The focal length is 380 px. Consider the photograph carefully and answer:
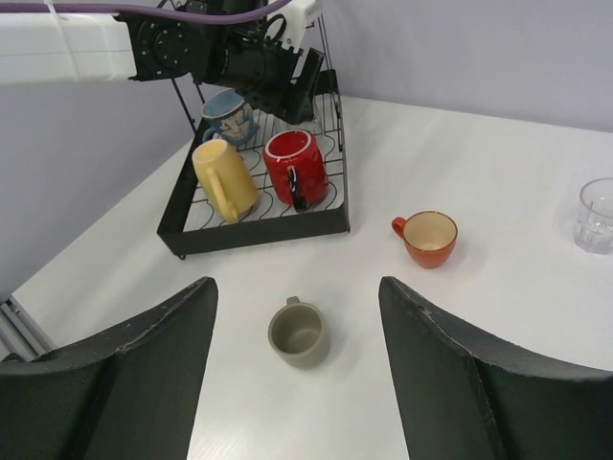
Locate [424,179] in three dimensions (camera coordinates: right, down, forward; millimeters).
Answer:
(186, -84, 589)

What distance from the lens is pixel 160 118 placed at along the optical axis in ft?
2.79

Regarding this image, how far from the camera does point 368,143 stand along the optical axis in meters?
0.69

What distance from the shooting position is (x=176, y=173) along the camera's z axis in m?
0.79

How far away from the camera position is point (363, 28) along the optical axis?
68.2 centimetres

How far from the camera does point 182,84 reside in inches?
34.17

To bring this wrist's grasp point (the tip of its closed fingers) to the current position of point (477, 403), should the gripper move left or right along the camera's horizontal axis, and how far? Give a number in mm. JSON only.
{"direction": "right", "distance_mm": 35}

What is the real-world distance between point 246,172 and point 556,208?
17.47 inches

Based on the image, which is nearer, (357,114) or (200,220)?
(200,220)

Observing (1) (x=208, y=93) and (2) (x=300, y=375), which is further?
(1) (x=208, y=93)

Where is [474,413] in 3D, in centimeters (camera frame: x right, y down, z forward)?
(3.1, 3.3, 6.8)

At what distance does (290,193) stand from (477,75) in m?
0.37

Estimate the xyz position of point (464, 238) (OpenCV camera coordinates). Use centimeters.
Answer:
(21.1, 0.7, 50.1)

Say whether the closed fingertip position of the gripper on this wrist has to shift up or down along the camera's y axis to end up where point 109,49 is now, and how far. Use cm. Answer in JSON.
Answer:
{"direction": "up", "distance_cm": 18.5}

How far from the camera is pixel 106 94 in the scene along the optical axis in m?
0.74

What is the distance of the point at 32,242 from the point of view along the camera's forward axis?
28.35 inches

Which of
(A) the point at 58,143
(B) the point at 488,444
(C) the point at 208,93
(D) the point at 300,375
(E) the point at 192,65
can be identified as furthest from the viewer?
(C) the point at 208,93

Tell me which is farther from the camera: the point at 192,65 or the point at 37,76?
the point at 192,65

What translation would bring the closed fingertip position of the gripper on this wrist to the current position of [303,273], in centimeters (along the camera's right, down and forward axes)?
(-0.1, 3.7, 38.2)

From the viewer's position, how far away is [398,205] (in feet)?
1.86

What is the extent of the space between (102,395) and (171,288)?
0.54 metres

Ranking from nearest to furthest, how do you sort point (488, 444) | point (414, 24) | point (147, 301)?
point (488, 444), point (147, 301), point (414, 24)

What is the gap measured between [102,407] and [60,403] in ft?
0.04

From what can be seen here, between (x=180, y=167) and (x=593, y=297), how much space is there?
2.409 feet

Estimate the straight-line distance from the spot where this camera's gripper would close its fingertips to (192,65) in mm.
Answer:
310

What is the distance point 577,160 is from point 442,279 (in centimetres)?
28.3

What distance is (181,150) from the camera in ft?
2.77
